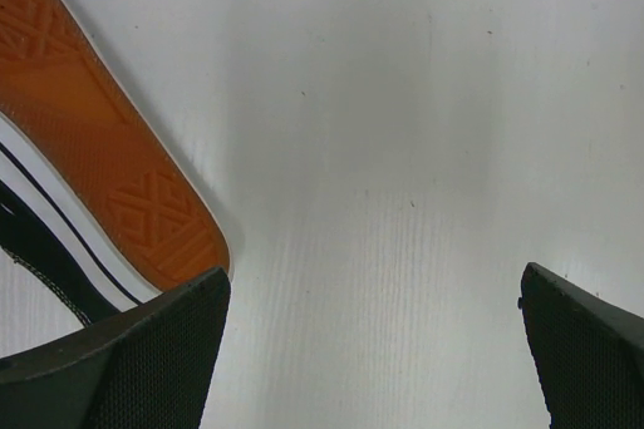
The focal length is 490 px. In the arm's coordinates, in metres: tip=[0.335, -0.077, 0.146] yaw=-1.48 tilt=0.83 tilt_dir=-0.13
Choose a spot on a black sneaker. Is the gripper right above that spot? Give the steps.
Black sneaker: at (80, 124)
Going straight down, the gripper lands at: (317, 230)
Offset right in the picture: about -0.107 m
Offset up in the picture: about 0.054 m
Picture right, in the arm's axes = (cos(yaw), sin(yaw)) = (cos(-1.48), sin(-1.48)) = (0.091, -0.996)
Picture up, in the arm's axes = (-sin(yaw), cos(yaw)) = (0.996, 0.091)
Move = offset right * picture right + offset up * picture up = -0.107 * (0.091, -0.996) + 0.054 * (0.996, 0.091) = (0.044, 0.111) m
Goal = tip + move = (0.335, -0.077) + (0.044, 0.111) = (0.379, 0.034) m
Length of the move = sqrt(0.044^2 + 0.111^2) = 0.119 m
Lined up (within 0.02 m)? 0.119 >= 0.02, so no
